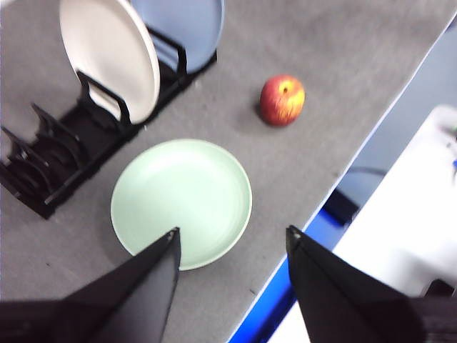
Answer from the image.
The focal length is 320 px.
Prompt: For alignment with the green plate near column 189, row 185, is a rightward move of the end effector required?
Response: No

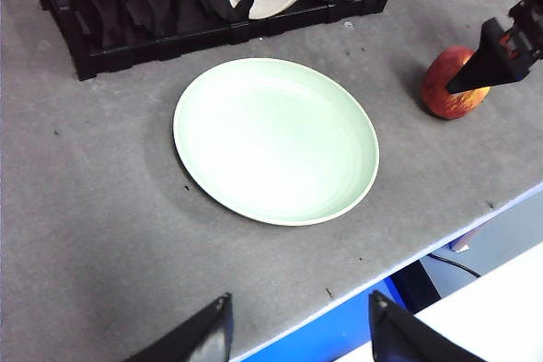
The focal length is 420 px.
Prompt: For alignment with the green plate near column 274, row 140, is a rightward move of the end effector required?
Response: No

